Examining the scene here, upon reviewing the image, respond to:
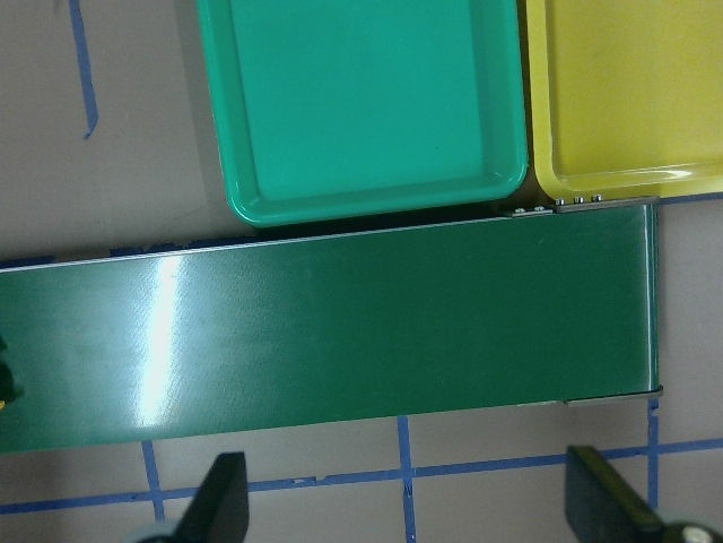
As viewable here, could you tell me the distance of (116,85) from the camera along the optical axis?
0.453m

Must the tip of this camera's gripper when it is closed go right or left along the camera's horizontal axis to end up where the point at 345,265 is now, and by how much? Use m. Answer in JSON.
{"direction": "left", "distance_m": 0.026}

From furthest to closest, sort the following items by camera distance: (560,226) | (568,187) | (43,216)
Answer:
(43,216)
(568,187)
(560,226)

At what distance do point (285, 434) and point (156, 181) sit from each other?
0.859ft

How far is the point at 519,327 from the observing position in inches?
16.19

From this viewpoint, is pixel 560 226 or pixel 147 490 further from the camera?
pixel 147 490

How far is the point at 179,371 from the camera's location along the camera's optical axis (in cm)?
42.2

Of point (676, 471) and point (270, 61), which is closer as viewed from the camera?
point (270, 61)

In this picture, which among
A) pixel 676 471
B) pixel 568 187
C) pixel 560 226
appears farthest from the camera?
pixel 676 471

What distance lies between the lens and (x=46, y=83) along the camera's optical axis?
1.484ft

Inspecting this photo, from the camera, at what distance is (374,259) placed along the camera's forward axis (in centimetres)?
40.4

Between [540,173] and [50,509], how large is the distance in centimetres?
56.2

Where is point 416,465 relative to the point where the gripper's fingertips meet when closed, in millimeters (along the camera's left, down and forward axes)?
(-39, 129, 346)

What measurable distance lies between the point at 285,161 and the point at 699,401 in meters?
0.446

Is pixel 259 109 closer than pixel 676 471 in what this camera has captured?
Yes

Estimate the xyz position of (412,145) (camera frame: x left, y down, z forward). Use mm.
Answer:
(-43, -110, 457)

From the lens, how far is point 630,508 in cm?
11.2

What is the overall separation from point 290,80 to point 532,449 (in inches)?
15.95

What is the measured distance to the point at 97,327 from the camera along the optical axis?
416 mm

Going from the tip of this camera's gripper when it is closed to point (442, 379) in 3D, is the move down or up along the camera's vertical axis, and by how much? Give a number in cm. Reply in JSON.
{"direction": "down", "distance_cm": 2.8}

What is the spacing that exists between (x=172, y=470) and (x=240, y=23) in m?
0.414

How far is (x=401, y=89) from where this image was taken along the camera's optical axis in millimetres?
449

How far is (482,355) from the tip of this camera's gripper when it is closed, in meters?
0.268

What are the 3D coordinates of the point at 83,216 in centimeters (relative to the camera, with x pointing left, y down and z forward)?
(25.2, -4.9, 47.1)

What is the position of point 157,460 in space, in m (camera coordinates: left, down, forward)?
(0.199, 0.183, 0.508)

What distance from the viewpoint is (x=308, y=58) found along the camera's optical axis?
0.445 meters

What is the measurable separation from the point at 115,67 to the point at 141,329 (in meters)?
0.227
